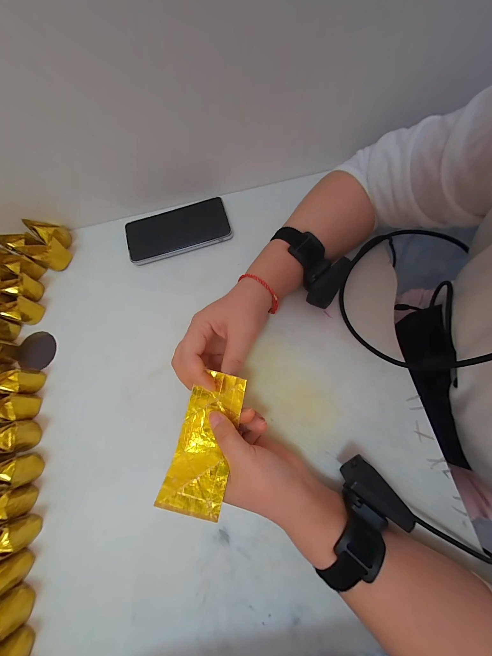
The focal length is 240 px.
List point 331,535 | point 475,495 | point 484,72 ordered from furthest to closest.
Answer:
point 475,495 > point 484,72 > point 331,535

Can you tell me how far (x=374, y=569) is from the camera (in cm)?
20.7

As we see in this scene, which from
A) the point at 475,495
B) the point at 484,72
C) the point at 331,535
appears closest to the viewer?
the point at 331,535

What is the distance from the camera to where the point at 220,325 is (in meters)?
0.263

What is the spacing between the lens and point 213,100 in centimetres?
25.5

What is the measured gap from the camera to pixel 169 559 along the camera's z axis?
0.897 ft

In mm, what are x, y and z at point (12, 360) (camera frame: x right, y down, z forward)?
(-333, 46, 350)

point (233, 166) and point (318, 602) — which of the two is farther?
point (233, 166)

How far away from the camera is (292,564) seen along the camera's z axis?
0.267 m

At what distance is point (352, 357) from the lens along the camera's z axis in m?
0.325

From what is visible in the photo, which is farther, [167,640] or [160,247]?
[160,247]

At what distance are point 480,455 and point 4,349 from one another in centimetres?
59.5

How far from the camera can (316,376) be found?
1.061 feet

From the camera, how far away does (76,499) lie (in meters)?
0.299

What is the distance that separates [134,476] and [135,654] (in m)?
0.162

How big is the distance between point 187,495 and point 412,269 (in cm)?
132.4

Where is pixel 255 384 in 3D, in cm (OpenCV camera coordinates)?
(1.3, 7.4, 32.1)

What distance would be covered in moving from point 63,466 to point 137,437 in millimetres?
100

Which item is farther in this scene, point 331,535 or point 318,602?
point 318,602

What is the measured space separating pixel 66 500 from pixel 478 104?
0.588 metres

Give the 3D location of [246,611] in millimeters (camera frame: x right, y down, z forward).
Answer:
(1, 301, 259)

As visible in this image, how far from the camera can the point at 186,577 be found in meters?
0.270

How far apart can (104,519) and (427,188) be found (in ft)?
1.684
